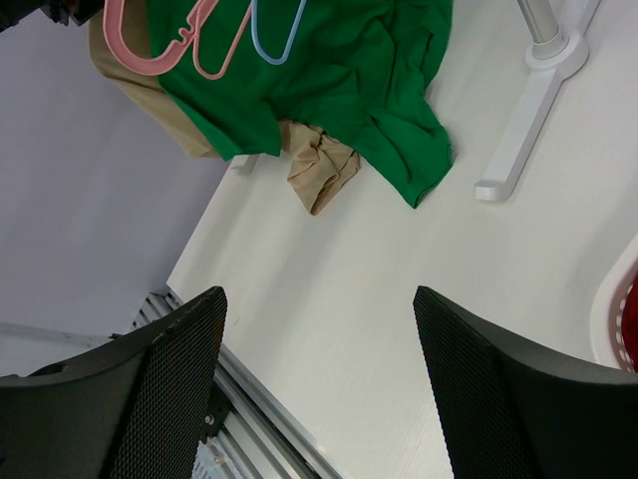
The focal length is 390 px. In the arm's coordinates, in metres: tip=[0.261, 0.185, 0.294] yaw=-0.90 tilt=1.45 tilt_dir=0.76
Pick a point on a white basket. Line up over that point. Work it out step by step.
White basket: pixel (605, 319)
Spot straight below the gripper: (524, 397)
Error right in the picture ≈ 0.080 m
Error up in the picture ≈ 0.027 m
Picture right, in the arm's axes = (cos(yaw), sin(yaw)) = (cos(-0.90), sin(-0.90)) = (0.622, -0.783)
Picture up, in the arm's axes = (-sin(yaw), cos(yaw)) = (0.783, 0.622)
Move = error right · picture right + error up · picture up = 0.080 · (0.622, -0.783) + 0.027 · (0.783, 0.622) = (0.071, -0.046) m
New position = tip + move = (0.261, 0.185) + (0.071, -0.046) = (0.332, 0.139) m
Length of the move = √(0.071² + (-0.046)²) = 0.085 m
Lined up already (within 0.02 m)? 0.085 ≥ 0.02, so no
